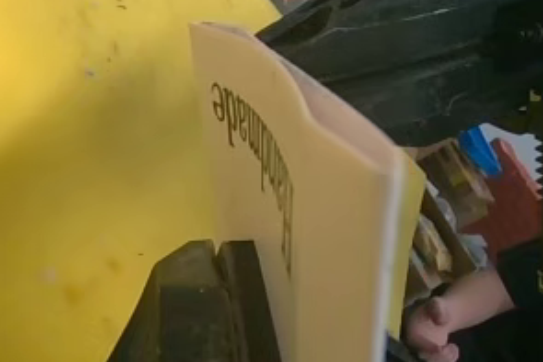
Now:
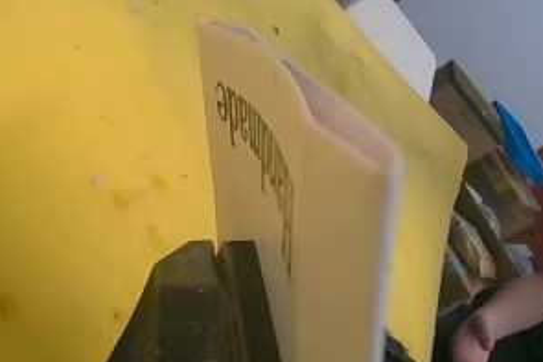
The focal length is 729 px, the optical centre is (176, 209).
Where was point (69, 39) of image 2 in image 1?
[16, 118]
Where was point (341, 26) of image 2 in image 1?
hidden
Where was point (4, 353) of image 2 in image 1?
out of view
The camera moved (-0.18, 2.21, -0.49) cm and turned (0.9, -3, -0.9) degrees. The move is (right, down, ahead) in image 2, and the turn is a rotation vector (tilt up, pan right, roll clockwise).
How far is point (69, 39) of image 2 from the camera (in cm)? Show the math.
Same point in image 1: (16, 118)
Lens distortion: small
With the camera's turn undone = (16, 118) rotated by (-0.9, 3, 0.9) degrees = (57, 128)
Shift in y = 128 - 39 = 89 px
Pixels from centre = 128 - 209 = -81 px
Depth = (focal length × move down - pixels from centre × move ahead) / shift = (729 × 2.21 - (-81) × (-0.49)) / 89 = (1611.09 - 39.69) / 89 = 1571.4 / 89 = 17.7 cm
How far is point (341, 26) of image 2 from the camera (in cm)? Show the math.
Same point in image 1: hidden, so can't triangulate
Depth ≈ 35.9 cm
